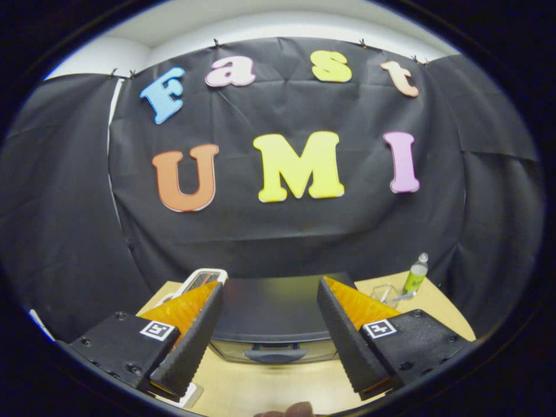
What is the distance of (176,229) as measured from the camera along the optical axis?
2.271ft

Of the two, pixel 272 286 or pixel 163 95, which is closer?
pixel 272 286

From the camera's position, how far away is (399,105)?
0.58 meters

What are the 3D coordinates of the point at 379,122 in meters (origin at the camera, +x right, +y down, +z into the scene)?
(0.435, -0.419, 0.620)

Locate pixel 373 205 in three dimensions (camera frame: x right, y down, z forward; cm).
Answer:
(38.4, -1.3, 67.8)

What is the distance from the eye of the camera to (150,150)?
2.126 feet

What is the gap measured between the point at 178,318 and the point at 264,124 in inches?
28.89

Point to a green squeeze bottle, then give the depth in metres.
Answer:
[416,275], 0.392 metres

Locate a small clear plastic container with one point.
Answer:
(384, 294)

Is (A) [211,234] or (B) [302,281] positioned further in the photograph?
(A) [211,234]

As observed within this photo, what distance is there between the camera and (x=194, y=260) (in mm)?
711

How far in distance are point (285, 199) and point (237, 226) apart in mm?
217

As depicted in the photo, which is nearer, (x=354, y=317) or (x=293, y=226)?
(x=354, y=317)

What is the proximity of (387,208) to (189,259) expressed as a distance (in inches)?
34.26

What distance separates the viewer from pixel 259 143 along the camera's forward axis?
669mm

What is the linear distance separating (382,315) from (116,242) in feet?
3.17

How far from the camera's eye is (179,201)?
26.93 inches

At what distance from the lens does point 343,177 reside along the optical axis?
0.68 m

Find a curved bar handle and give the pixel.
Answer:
[275,353]

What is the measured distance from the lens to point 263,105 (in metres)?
0.63
